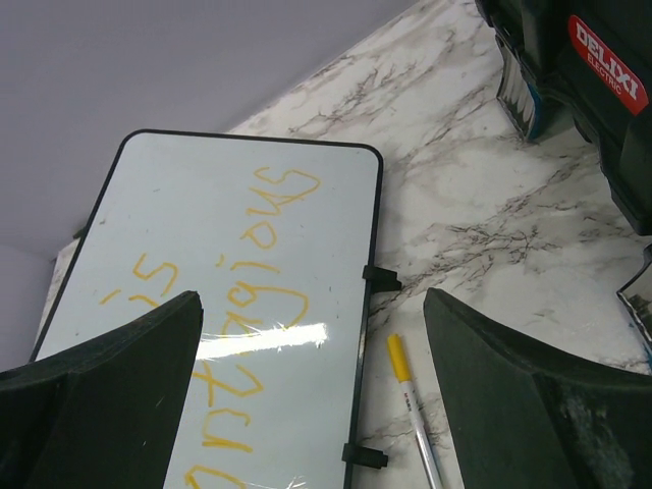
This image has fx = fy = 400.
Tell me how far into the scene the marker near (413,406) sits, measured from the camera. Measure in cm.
32.8 centimetres
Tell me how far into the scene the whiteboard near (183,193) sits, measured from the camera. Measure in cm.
42.3 centimetres
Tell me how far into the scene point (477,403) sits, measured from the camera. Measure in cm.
10.2 centimetres
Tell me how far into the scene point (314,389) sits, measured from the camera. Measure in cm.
33.4 centimetres
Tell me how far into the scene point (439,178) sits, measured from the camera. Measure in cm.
40.9 centimetres
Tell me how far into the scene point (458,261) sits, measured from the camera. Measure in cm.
36.3 centimetres
